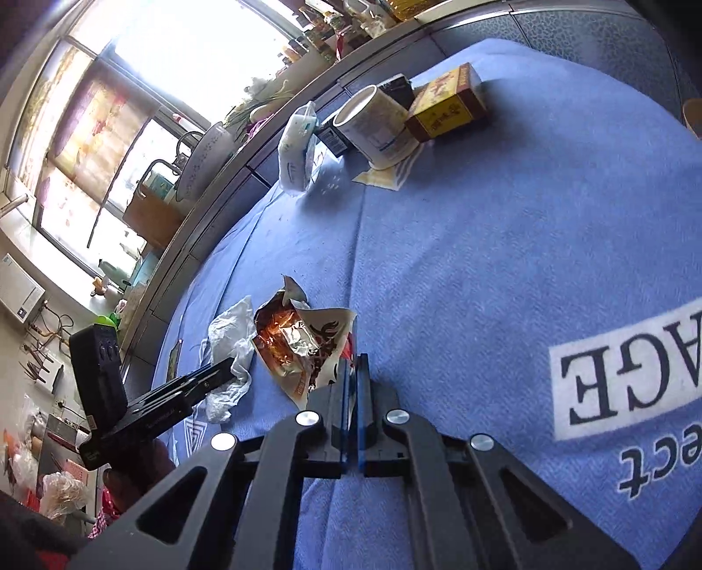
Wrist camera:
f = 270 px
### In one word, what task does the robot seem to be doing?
Cleaning

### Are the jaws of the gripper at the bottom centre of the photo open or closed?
Closed or nearly closed

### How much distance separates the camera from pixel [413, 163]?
193 millimeters

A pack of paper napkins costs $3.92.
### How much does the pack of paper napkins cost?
$3.92

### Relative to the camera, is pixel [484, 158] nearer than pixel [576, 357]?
no

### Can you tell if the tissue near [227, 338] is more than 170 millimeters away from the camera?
yes

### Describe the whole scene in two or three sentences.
A tilted view shows a table covered with a blue cloth, with black gripper jaws reaching in from the bottom towards a crumpled foil-lined wrapper and a piece of white crumpled material. A pale cup, a yellow and red box and a few other items sit at the far side of the table, and a second black gripper is visible at the left. Behind it are a cluttered counter and bright windows with patterned curtains.

